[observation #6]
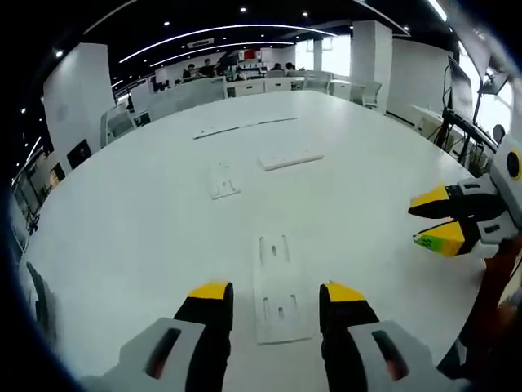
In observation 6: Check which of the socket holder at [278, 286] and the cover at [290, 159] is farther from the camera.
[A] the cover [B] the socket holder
[A]
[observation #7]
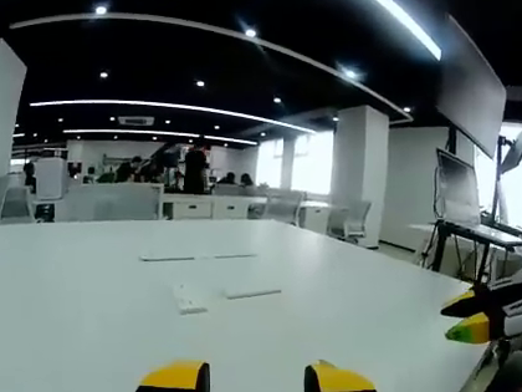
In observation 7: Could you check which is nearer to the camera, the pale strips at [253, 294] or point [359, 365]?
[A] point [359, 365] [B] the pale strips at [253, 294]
[A]
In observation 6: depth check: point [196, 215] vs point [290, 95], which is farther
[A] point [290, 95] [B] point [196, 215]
[A]
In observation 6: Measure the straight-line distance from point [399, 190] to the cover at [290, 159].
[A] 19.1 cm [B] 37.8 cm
[A]
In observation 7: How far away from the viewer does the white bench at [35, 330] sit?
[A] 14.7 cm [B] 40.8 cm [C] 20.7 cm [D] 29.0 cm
[C]
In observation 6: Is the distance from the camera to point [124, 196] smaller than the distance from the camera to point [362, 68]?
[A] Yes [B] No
[A]
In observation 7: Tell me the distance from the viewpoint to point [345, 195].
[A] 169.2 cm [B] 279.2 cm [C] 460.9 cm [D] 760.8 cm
[C]
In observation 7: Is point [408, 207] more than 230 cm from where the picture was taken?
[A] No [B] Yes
[B]
